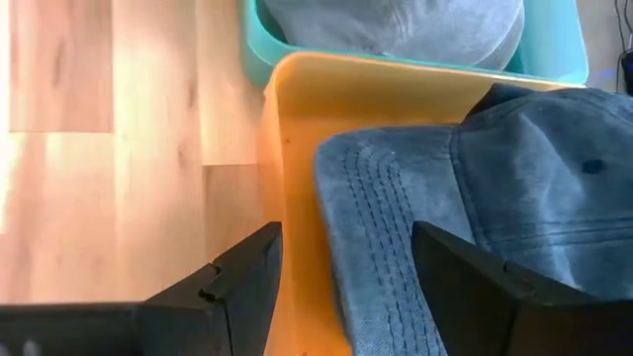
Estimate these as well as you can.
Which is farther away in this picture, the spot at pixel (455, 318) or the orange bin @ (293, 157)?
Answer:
The orange bin @ (293, 157) is further.
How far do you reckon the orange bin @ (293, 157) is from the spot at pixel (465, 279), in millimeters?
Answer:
136 millimeters or so.
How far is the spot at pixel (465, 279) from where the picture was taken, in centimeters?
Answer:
About 7.4 centimeters from the camera.
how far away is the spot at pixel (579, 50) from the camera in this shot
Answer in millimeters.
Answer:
The spot at pixel (579, 50) sits about 245 millimeters away.
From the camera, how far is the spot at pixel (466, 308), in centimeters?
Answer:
Its depth is about 7.4 centimeters.
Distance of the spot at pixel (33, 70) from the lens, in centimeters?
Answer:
16.2 centimeters or so.
